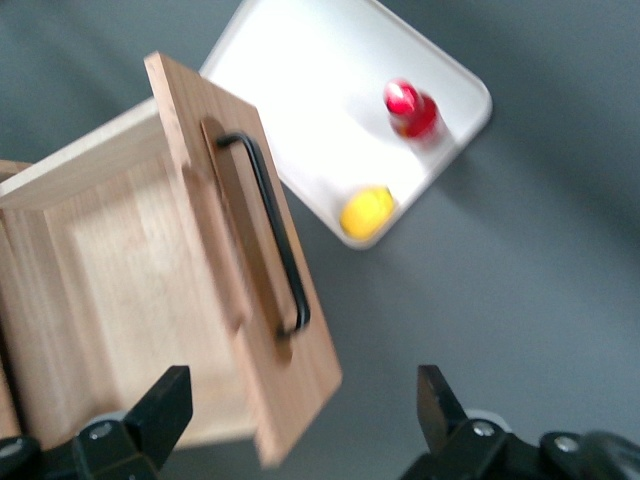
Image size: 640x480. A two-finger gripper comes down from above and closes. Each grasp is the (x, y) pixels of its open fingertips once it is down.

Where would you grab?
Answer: [[404, 146], [424, 71]]

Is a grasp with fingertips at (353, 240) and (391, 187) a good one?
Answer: Yes

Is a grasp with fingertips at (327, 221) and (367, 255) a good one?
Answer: No

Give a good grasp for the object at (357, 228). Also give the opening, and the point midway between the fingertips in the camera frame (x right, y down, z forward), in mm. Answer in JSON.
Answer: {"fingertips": [[349, 194], [389, 231]], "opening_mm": 75, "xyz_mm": [62, -38, 529]}

